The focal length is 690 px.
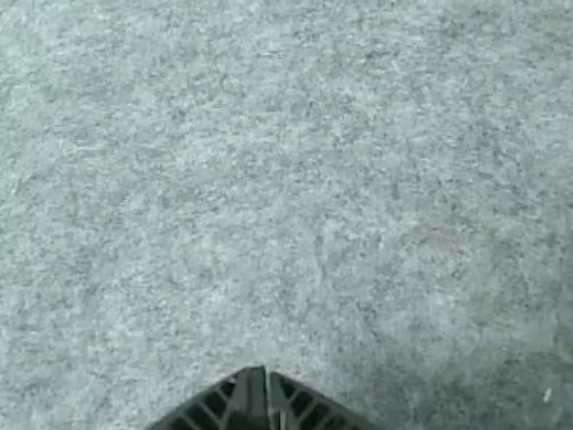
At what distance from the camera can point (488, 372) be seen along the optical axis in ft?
0.642

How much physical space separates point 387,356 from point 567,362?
50 mm

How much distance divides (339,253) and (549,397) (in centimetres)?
7.6

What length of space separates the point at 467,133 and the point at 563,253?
0.052m

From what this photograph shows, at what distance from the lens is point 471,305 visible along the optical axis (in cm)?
20.6

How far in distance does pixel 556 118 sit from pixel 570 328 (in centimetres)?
7.2

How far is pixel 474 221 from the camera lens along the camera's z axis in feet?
0.716

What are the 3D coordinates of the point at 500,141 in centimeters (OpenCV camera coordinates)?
(7.0, -2.4, 22.9)

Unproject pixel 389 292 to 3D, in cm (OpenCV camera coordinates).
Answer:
(3.2, 2.4, 21.3)

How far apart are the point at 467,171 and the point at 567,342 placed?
0.207 ft

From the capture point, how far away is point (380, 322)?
210mm

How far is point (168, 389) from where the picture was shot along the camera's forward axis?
214mm

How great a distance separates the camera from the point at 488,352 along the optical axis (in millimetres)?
198

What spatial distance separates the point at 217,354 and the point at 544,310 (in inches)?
3.93

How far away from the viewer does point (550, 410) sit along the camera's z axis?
0.614 feet

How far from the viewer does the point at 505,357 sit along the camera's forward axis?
0.197 m

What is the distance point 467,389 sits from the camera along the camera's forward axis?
0.639 ft

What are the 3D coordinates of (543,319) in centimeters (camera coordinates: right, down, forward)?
(7.5, 3.0, 20.0)
